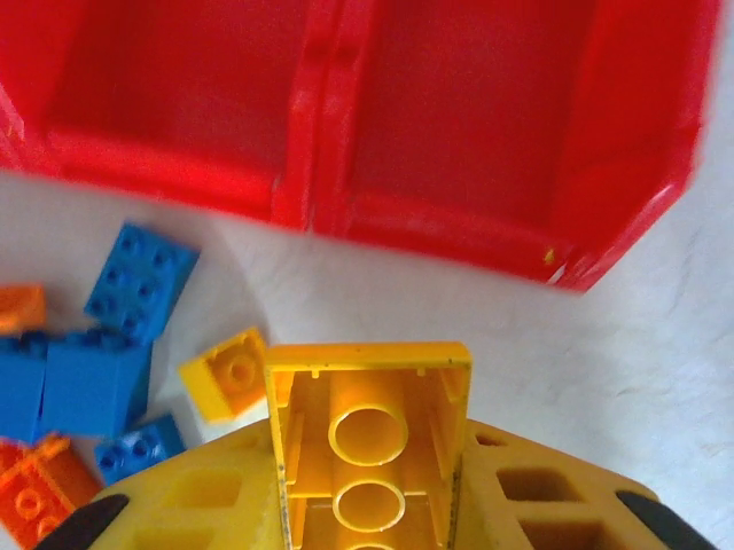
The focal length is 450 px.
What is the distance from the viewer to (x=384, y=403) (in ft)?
0.244

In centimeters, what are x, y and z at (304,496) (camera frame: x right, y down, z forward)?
(-1.0, 3.9, 8.0)

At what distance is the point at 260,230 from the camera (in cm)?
22.1

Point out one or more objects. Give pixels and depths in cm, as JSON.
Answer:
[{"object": "blue brick", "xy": [140, 281], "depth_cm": 19.9}, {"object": "small yellow brick", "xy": [229, 372], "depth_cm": 20.2}]

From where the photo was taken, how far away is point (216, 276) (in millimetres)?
222

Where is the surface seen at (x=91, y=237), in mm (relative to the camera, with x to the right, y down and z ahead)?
(-134, -19, 221)

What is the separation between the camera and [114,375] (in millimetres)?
193

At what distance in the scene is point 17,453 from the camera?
204mm

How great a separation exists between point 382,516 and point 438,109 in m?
0.186

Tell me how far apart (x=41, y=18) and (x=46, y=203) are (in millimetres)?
88

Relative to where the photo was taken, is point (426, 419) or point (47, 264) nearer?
point (426, 419)

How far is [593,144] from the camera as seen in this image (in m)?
0.185

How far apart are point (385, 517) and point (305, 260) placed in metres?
0.154

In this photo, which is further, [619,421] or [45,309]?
[619,421]

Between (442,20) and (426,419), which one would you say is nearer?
(426,419)

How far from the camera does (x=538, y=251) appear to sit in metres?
0.180

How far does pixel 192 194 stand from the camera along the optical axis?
18.6 cm

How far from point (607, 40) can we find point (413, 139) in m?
0.092
